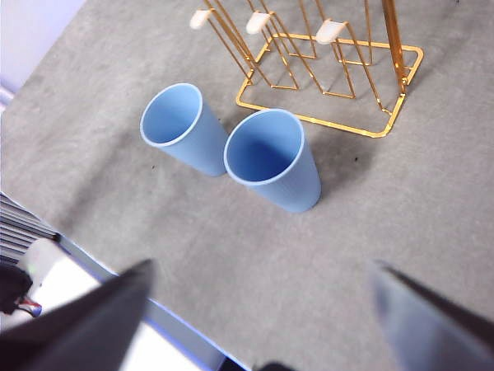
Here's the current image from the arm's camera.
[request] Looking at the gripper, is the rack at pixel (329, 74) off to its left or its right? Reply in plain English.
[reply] From the hand's current position, the rack at pixel (329, 74) is to the right.
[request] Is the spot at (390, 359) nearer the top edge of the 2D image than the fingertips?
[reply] No.
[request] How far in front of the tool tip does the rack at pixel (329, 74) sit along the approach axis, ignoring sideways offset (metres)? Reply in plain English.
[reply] The axial distance from the jaws to the rack at pixel (329, 74) is 0.402 m.
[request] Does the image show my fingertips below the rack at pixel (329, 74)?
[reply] Yes.
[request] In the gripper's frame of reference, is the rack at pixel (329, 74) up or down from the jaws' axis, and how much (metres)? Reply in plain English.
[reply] The up/down move of the end effector in its own frame that lines it up with the rack at pixel (329, 74) is 0.045 m up.
